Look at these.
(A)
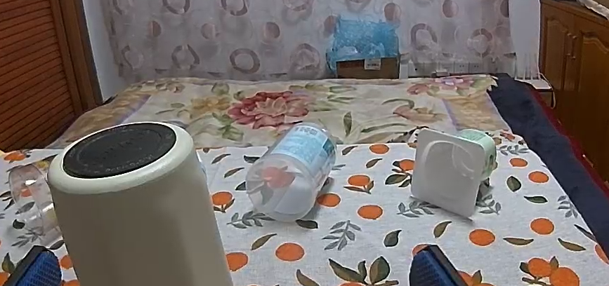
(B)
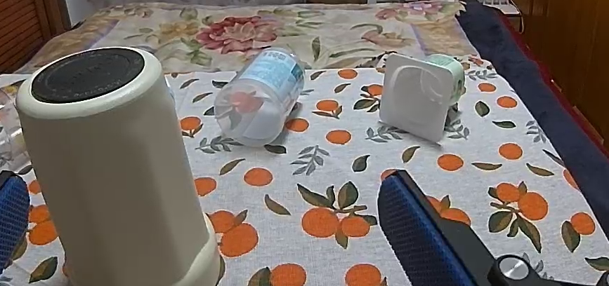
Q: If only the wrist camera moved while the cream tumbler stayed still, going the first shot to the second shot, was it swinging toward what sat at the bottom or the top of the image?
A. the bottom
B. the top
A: A.
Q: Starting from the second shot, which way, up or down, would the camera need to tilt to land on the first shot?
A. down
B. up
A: B.
